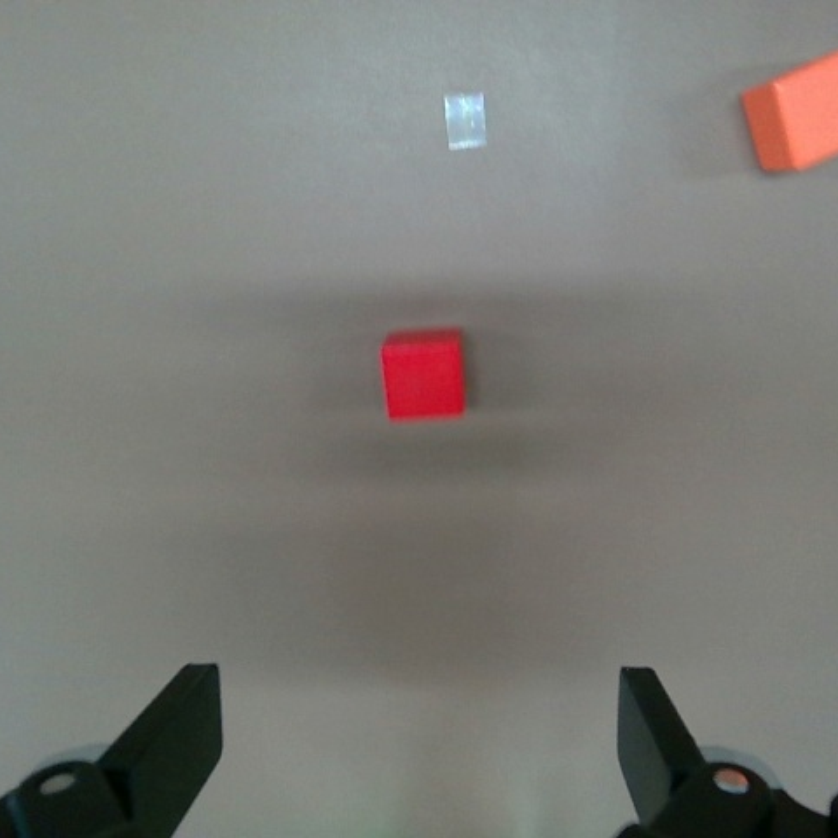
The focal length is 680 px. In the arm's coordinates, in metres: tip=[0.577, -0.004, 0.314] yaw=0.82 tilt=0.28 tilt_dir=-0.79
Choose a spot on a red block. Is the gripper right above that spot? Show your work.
Red block: pixel (421, 362)
Spot straight below the gripper: (451, 367)
Offset right in the picture ≈ -0.018 m
Offset up in the picture ≈ 0.004 m
Picture right, in the arm's axes = (cos(yaw), sin(yaw)) = (cos(0.82), sin(0.82)) = (0.682, 0.731)
Picture up, in the arm's axes = (-sin(yaw), cos(yaw)) = (-0.731, 0.682)
Move = offset right × picture right + offset up × picture up = -0.018 × (0.682, 0.731) + 0.004 × (-0.731, 0.682) = (-0.015, -0.010) m
New position = tip + move = (0.577, -0.004) + (-0.015, -0.010) = (0.562, -0.014) m
Length of the move = √((-0.015)² + (-0.010)²) = 0.018 m
Lined up (within 0.02 m)? 0.018 < 0.02, so yes
